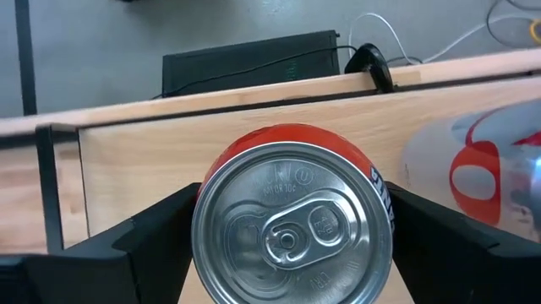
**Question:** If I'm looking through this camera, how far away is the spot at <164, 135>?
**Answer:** 20.3 centimeters

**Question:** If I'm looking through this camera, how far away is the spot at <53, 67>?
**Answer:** 125.6 centimeters

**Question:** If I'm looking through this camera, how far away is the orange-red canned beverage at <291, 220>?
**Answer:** 7.8 centimeters

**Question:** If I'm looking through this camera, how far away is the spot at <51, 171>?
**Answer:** 18.3 centimeters

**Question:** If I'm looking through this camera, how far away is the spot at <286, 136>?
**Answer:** 8.3 centimeters

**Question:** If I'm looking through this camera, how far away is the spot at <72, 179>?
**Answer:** 37.5 centimeters

